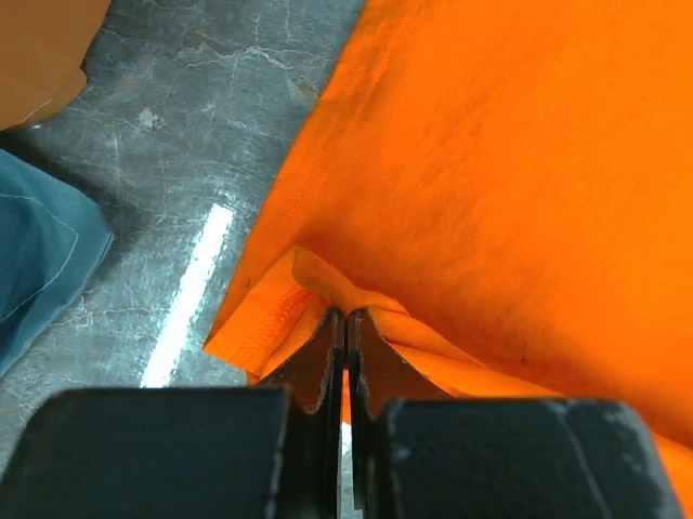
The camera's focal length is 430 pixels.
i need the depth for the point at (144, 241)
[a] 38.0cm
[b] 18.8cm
b
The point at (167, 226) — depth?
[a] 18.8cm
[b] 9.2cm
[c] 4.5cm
a
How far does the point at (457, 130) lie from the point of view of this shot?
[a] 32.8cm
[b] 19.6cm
b
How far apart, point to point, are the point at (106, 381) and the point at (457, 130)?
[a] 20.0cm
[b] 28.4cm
a
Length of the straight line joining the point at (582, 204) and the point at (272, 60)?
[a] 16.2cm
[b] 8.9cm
a
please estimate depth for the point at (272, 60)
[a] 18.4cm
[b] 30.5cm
a
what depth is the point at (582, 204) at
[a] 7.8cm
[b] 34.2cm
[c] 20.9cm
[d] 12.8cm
c
